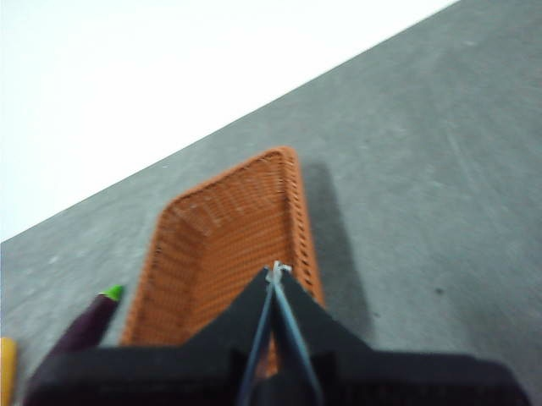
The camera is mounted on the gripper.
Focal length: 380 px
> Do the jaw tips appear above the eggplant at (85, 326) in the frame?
yes
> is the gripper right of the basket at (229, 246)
yes
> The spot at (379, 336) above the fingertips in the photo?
no
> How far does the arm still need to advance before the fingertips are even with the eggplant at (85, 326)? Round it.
0.24 m
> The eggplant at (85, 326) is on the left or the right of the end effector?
left
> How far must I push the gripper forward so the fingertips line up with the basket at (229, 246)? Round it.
0.28 m
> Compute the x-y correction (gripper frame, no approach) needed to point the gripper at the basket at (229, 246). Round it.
left by 0.06 m, down by 0.14 m
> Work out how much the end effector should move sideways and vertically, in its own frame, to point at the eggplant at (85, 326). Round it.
left by 0.22 m, down by 0.22 m
